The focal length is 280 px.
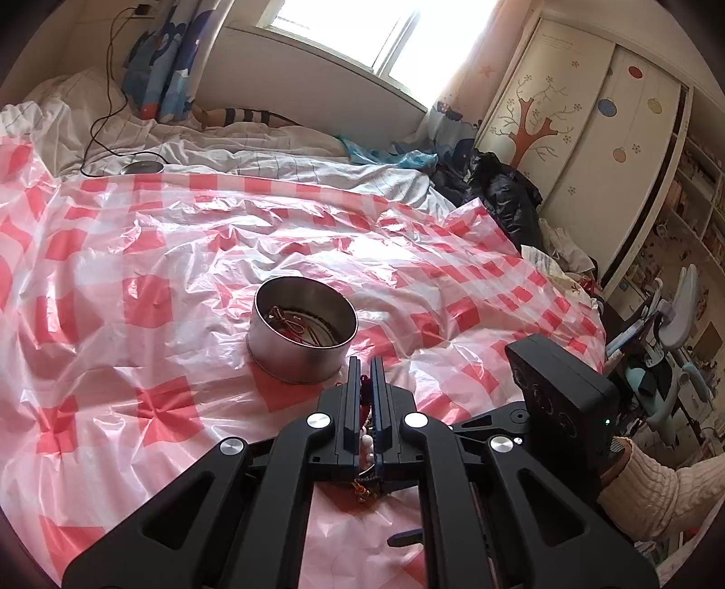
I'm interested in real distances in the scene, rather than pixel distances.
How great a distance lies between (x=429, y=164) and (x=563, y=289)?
2.654 ft

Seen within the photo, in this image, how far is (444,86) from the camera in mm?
1121

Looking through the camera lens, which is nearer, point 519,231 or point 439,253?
point 439,253

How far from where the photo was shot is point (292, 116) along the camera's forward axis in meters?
0.95

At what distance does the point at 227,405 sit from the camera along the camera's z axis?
0.19 metres

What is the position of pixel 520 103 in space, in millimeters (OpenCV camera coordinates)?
(1084, -1297, 1328)

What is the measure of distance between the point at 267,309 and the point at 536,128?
6.363 ft

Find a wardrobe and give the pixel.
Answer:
(589, 113)

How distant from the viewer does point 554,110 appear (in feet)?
3.81

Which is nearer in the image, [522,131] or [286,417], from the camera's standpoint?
[286,417]

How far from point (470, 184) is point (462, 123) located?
0.53 m

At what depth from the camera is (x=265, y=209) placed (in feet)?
1.48

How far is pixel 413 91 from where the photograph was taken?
1.21 metres

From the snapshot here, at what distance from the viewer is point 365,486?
0.530ft

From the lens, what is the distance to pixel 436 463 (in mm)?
60

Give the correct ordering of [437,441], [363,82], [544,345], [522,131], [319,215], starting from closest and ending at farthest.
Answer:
1. [437,441]
2. [544,345]
3. [319,215]
4. [363,82]
5. [522,131]

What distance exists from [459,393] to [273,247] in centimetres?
31.4

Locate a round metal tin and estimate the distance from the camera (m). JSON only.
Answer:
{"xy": [301, 333], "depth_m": 0.272}

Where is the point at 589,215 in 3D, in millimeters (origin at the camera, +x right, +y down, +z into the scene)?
(1345, -469, 1178)
